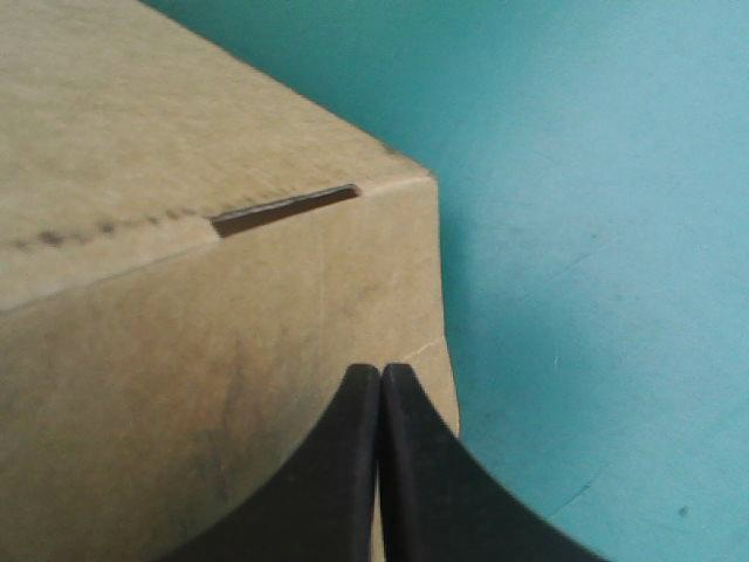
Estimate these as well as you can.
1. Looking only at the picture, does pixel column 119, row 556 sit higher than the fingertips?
no
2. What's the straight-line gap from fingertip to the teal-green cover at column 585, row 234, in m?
0.164
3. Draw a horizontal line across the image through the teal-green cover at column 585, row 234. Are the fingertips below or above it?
below
